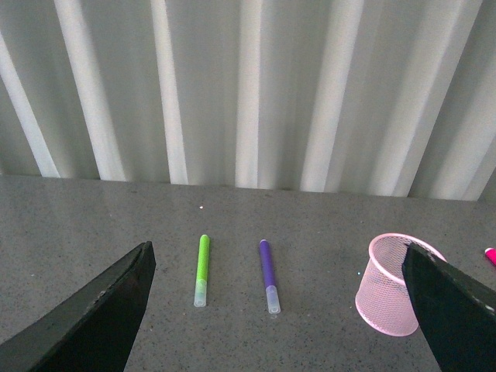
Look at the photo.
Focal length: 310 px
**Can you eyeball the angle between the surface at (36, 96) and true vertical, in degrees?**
3

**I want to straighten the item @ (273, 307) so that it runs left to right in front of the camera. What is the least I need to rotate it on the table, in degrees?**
86

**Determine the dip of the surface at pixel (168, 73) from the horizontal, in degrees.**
85

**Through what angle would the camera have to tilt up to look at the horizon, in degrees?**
30

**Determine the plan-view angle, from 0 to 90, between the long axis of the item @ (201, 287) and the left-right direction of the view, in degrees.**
87

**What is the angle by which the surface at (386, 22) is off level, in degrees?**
83

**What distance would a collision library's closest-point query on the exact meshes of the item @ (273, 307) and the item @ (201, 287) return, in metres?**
0.081

